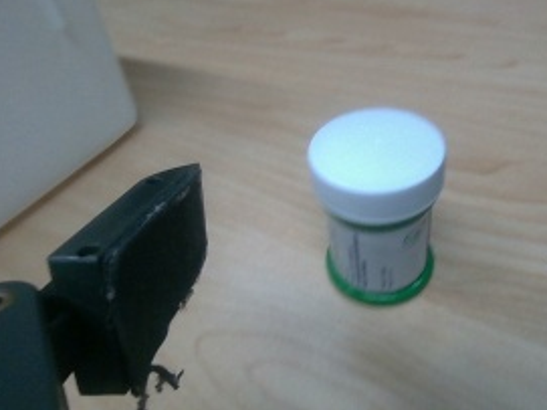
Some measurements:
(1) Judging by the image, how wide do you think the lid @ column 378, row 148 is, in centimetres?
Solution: Best guess: 3.7 cm.
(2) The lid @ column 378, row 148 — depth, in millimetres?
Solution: It's 129 mm away.
